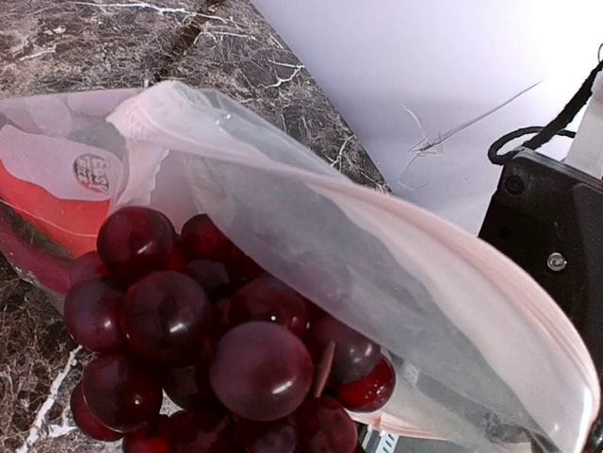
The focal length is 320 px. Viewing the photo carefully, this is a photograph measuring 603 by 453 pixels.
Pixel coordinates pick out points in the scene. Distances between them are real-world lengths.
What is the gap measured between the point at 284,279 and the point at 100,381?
5.8 cm

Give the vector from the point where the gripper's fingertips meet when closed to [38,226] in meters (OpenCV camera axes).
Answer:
(-0.173, -0.055, 0.077)

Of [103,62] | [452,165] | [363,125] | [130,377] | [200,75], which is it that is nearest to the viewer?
[130,377]

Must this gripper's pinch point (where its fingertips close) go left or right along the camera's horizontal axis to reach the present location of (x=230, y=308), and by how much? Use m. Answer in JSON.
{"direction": "left", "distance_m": 0.019}

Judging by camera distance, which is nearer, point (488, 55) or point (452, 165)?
point (488, 55)

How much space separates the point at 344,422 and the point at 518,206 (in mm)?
94

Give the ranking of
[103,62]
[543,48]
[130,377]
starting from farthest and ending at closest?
[543,48] → [103,62] → [130,377]

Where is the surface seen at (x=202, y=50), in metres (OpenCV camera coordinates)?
(-0.129, -0.250, 0.397)

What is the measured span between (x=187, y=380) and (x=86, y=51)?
0.357 m

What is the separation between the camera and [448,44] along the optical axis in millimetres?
514

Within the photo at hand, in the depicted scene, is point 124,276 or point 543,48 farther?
point 543,48

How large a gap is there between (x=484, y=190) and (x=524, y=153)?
0.622m

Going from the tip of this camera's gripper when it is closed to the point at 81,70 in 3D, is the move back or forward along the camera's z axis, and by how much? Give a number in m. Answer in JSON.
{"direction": "forward", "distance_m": 0.162}

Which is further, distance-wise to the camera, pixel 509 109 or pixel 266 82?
pixel 509 109

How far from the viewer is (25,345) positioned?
155 mm

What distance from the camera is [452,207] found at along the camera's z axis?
0.674 meters

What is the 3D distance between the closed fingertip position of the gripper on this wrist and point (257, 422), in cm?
3.2

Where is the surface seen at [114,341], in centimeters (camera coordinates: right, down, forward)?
(-4.9, 3.1, 7.6)

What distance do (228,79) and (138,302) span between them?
0.410 meters

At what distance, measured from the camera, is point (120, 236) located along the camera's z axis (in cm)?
8.6

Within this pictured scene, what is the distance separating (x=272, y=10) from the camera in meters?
0.630

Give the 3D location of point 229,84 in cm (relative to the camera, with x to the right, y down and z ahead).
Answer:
(-8.8, -19.7, 41.0)

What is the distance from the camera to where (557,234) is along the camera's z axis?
0.081 metres

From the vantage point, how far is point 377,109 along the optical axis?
64.9cm

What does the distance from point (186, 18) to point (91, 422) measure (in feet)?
1.674

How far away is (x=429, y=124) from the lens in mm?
612

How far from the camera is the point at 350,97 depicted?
66.4 centimetres
